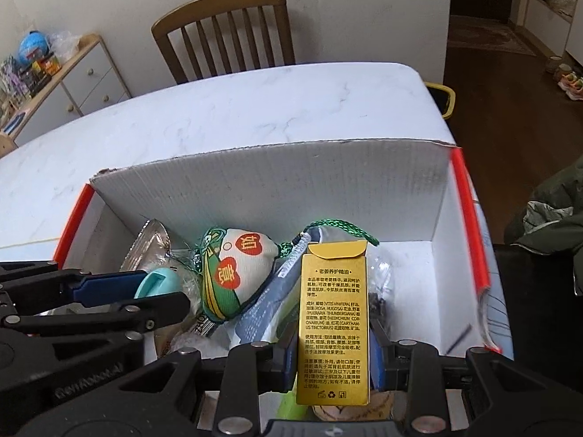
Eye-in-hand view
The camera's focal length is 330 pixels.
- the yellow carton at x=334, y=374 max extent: 2.7 inches.
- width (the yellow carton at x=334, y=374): 1.1 inches.
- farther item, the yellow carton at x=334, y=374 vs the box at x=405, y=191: The box.
